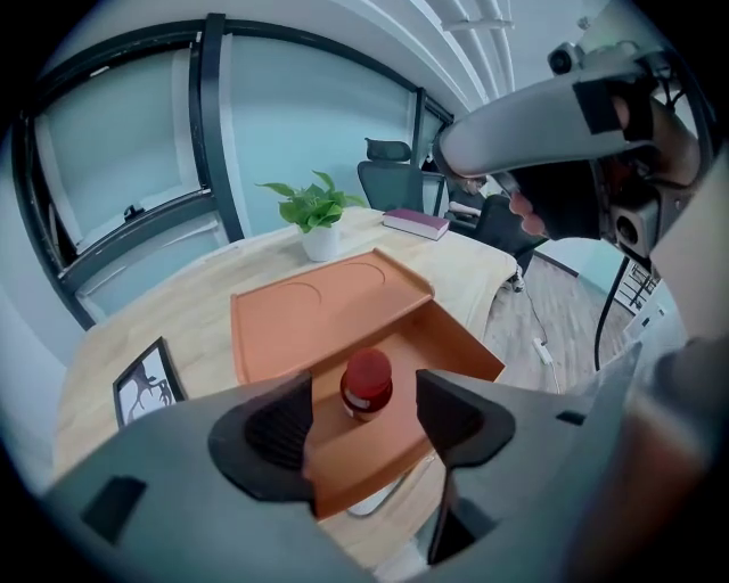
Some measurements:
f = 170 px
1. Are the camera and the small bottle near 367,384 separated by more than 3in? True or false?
true
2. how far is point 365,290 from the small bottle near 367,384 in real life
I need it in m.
I'd say 0.144m.
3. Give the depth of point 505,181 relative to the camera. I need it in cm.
Looks like 7.7cm.
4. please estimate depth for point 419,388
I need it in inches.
Depth: 3.3in.
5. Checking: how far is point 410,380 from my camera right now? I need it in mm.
About 196mm.
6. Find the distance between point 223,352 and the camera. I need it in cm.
Roughly 21.3cm from the viewpoint.
